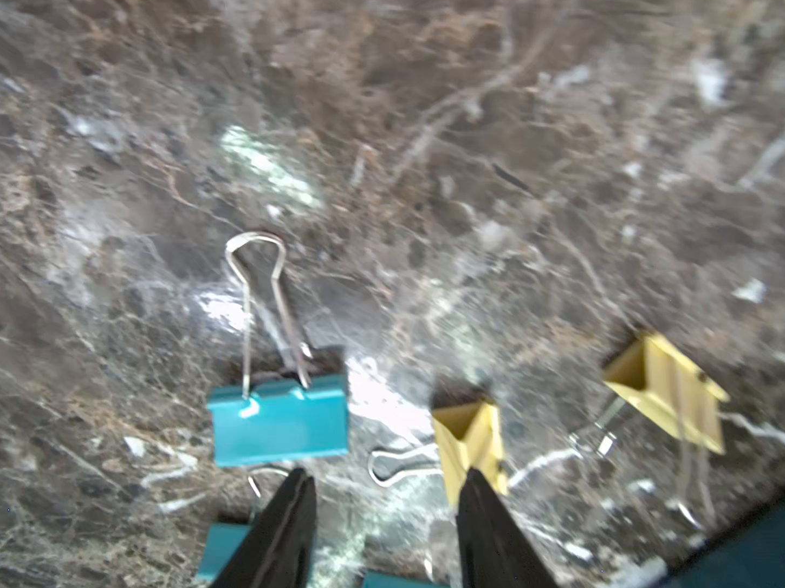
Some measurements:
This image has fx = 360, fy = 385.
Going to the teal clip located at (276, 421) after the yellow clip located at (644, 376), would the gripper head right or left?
left
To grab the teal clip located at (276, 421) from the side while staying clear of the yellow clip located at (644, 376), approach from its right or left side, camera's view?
left
